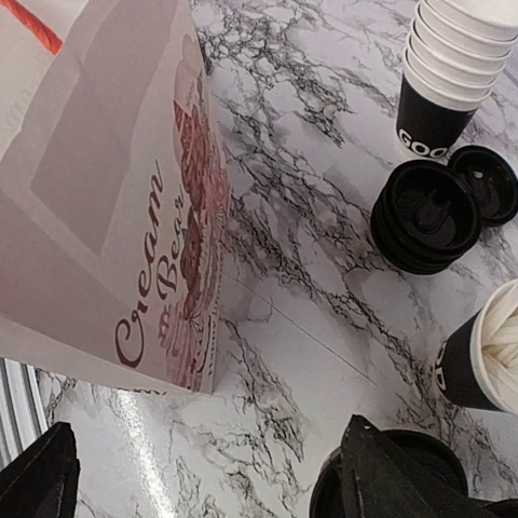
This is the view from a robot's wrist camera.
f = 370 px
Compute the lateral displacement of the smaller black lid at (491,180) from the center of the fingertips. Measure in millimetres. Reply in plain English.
The lateral shift required before the jaws line up with the smaller black lid at (491,180) is 305 mm right.
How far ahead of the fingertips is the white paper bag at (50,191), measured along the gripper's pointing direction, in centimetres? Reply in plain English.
The approach-axis offset between the TCP and the white paper bag at (50,191) is 2.8 cm.
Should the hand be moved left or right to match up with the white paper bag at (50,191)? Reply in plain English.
With the gripper as reference, the white paper bag at (50,191) sits to the left.
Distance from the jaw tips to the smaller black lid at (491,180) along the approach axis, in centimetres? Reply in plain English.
Along the gripper's pointing direction, the smaller black lid at (491,180) lies ahead of the fingertips by 25.2 cm.
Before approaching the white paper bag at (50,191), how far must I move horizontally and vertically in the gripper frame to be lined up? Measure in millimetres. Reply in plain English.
The alignment correction needed for the white paper bag at (50,191) in the gripper frame is 42 mm left and 63 mm up.
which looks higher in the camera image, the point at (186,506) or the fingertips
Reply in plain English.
In the camera image, the fingertips appear higher than the point at (186,506).
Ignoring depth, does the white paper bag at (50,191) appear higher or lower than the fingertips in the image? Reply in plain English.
The white paper bag at (50,191) is higher in the image.
